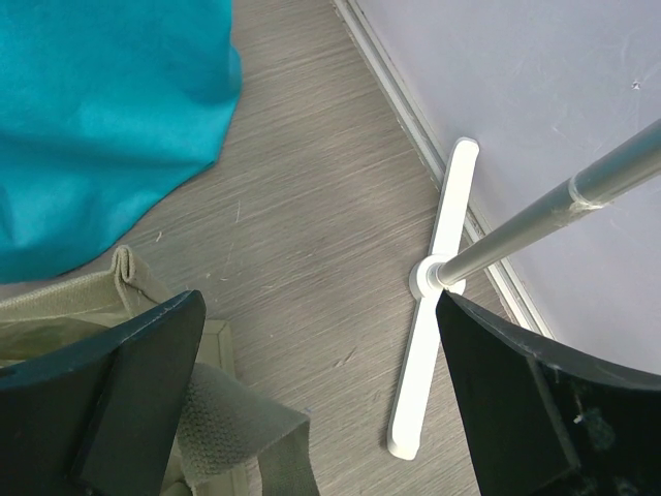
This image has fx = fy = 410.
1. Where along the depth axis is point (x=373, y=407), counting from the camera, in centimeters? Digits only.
42.4
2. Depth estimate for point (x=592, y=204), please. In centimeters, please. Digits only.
21.7
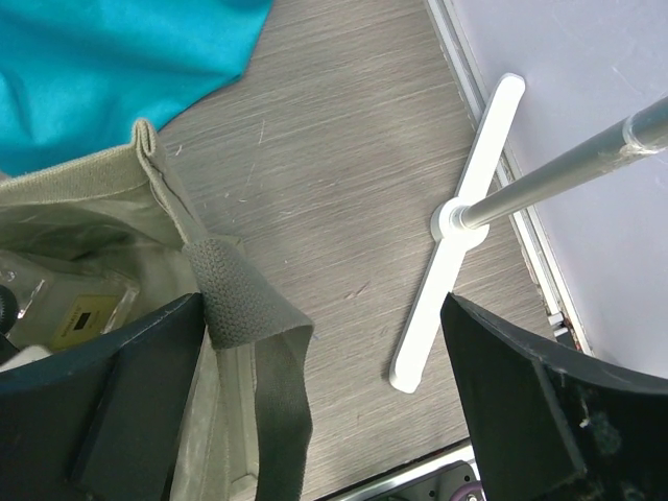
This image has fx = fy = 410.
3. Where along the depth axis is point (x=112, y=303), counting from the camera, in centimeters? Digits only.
36.9
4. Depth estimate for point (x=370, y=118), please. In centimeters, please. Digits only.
46.6
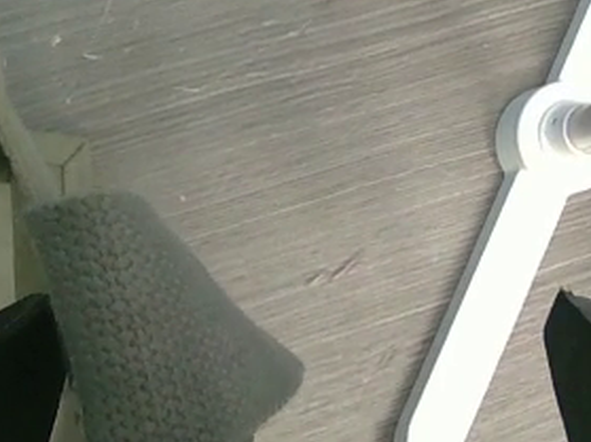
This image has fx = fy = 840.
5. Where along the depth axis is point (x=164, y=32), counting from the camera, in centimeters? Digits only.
40.8
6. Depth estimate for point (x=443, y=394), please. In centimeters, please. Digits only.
40.2
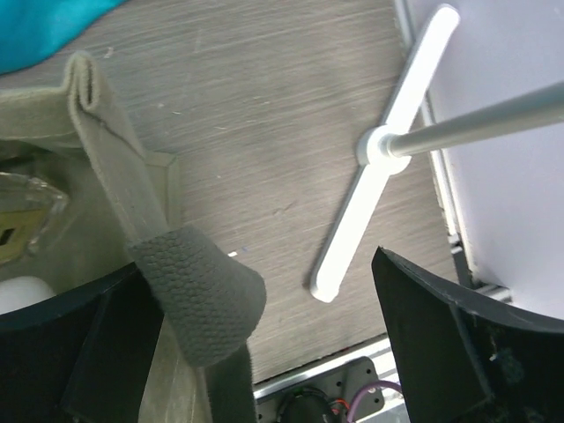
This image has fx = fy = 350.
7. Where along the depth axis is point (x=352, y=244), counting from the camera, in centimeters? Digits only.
39.4
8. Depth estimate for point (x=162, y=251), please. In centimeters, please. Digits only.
10.1
